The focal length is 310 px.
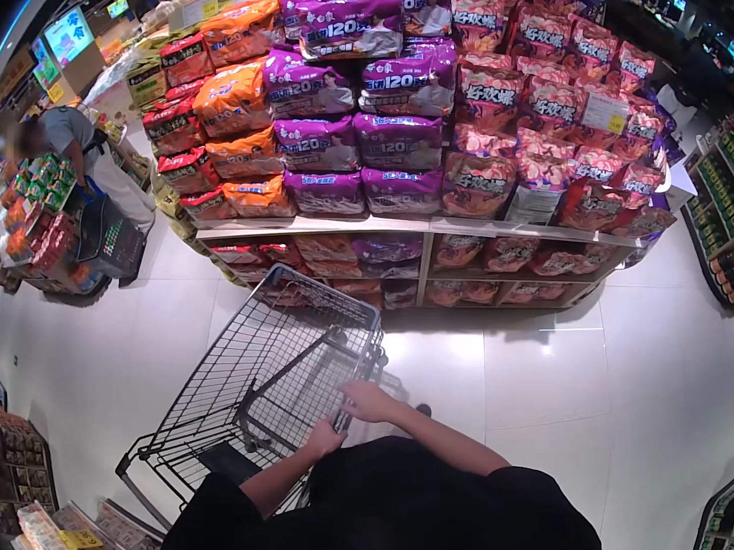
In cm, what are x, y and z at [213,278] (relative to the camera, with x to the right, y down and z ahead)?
(-103.6, 1.4, 186.8)

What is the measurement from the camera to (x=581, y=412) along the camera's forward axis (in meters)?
1.213

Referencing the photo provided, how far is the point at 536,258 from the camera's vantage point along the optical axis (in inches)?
38.98

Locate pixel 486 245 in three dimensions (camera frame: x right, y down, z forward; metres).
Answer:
(0.429, -0.112, 1.045)

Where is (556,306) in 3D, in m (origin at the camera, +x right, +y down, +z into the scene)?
(1.017, 0.167, 1.419)

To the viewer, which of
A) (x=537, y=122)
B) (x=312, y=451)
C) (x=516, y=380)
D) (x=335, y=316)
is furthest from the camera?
(x=516, y=380)

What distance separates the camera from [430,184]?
2.496 feet

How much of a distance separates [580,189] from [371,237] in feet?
2.084

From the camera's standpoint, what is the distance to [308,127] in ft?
2.184

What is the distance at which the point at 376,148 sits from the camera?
2.294 feet

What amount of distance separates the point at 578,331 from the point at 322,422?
150.3 centimetres

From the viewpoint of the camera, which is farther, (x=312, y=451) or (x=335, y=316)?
(x=335, y=316)

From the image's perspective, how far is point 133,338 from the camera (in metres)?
1.344

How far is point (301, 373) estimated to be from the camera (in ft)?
3.468

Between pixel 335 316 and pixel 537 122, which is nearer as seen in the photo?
pixel 537 122

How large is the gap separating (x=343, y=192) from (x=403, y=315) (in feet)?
3.259

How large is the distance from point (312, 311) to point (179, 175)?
0.671 meters

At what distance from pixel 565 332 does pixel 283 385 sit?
146.3 centimetres

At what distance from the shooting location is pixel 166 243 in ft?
6.395

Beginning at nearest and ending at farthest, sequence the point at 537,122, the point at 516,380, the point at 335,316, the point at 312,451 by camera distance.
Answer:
the point at 312,451 → the point at 537,122 → the point at 335,316 → the point at 516,380

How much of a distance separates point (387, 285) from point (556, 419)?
1128 millimetres

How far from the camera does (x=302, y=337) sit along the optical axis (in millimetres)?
1102

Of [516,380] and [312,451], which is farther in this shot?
[516,380]
